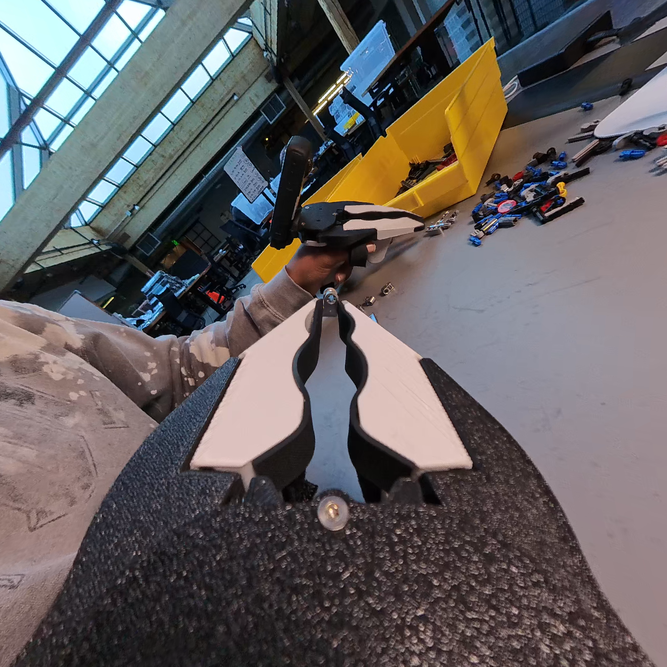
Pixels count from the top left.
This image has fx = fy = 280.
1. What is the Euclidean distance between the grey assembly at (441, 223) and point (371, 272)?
0.111 metres
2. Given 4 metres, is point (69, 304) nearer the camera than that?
yep
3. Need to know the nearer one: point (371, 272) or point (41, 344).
point (41, 344)
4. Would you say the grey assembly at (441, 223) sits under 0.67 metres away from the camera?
yep
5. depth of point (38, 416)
0.226 metres
